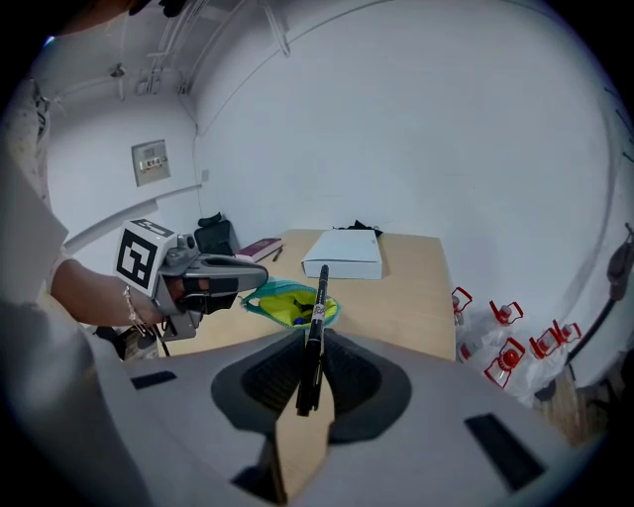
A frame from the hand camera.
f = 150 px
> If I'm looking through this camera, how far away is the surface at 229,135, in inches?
42.6
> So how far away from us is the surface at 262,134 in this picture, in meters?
0.897
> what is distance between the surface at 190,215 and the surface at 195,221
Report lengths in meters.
0.106
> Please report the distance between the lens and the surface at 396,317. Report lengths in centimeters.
29.3
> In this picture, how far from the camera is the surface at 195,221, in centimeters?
169.8
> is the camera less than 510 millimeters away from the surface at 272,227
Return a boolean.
False
